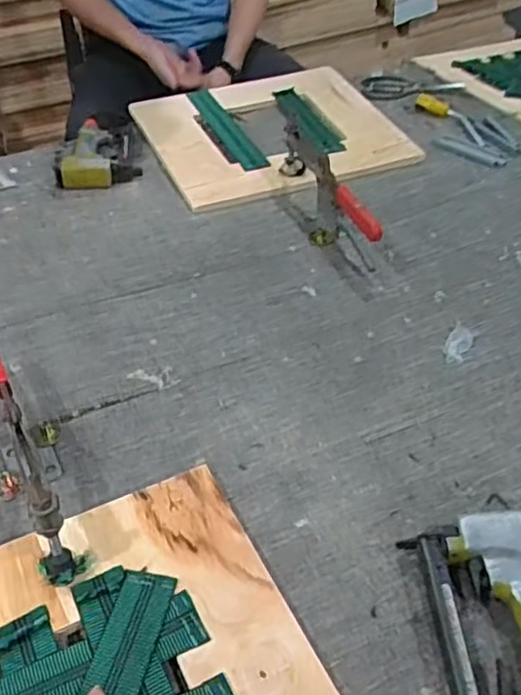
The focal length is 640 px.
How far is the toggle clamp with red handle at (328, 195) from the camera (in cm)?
96.0
